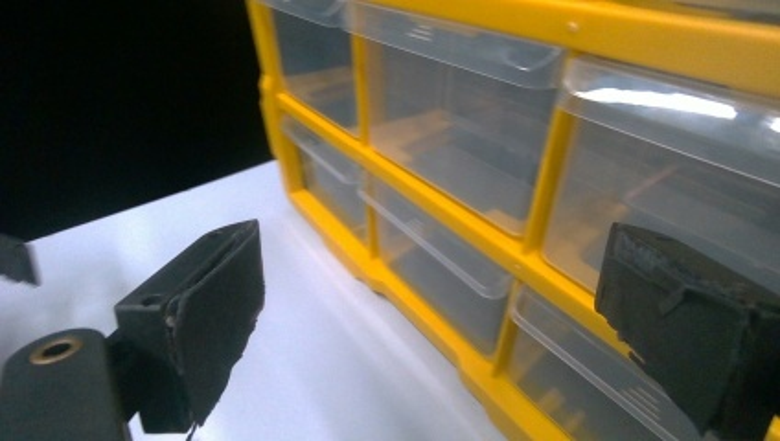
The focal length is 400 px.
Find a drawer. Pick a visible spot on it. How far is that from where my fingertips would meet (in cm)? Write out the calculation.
Where the fingertips would meet: pixel (420, 243), depth ≈ 11.2 cm
Drawer: pixel (447, 289), depth ≈ 23.7 cm
Forward = object depth - fingertip depth = 23.7 - 11.2 = 12.5 cm
Right of the fingertips ≈ 2.6 cm
Down from the fingertips ≈ 3.5 cm
Distance = sqrt(forward^2 + right^2 + down^2) = sqrt(12.5^2 + 2.6^2 + 3.5^2) = 13.2 cm
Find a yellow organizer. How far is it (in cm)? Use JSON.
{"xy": [470, 135], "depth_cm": 17.3}
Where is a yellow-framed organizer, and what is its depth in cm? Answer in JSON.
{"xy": [659, 35], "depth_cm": 9.6}
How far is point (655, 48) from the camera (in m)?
0.098
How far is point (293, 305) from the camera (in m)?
0.304
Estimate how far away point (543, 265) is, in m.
0.163
